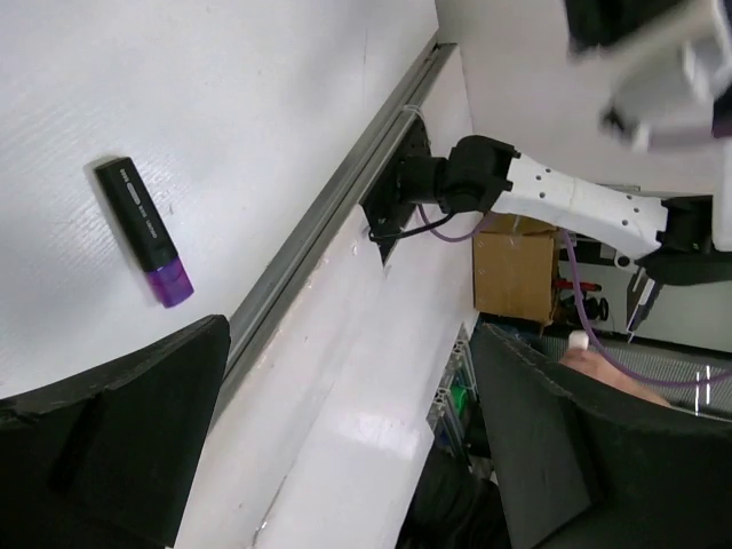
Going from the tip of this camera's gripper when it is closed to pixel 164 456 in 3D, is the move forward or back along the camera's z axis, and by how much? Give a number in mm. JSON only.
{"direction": "back", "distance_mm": 45}

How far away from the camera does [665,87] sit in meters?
0.226

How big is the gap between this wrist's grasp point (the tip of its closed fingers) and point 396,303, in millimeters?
536

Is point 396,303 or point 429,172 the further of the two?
point 396,303

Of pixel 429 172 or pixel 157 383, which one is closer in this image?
pixel 157 383

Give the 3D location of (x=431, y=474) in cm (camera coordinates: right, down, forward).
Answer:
(14.3, 42.6, 97.4)

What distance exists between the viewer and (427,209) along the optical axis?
28.59 inches

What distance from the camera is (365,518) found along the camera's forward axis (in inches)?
27.45

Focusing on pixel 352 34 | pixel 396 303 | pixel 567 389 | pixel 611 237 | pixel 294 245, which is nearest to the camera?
pixel 567 389

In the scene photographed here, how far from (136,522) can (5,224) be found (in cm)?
22.0

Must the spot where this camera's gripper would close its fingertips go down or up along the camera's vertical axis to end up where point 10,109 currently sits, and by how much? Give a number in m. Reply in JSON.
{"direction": "up", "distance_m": 0.105}

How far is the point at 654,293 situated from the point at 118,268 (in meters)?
0.783

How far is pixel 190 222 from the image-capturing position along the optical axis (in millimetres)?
341

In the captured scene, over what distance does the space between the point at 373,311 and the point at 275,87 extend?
12.74 inches

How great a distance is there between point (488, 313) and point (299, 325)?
2.353ft

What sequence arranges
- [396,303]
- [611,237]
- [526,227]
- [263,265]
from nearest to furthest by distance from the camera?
[263,265], [611,237], [396,303], [526,227]

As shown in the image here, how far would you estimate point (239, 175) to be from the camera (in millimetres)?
377

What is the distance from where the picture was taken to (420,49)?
2.113 feet

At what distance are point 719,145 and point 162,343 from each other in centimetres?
45.7

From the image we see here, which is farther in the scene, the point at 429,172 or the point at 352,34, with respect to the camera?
the point at 429,172

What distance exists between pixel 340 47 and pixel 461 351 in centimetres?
68.6

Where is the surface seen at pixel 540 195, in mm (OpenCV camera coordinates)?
(204, -98, 523)

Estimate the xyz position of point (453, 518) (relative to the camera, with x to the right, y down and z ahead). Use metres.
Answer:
(0.199, 0.546, 1.014)

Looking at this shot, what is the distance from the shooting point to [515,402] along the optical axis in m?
0.105

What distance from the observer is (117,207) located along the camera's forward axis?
11.16 inches

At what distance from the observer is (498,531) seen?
101.1 cm

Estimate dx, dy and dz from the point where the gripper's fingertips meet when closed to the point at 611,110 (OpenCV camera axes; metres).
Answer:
(0.143, -0.111, 0.100)
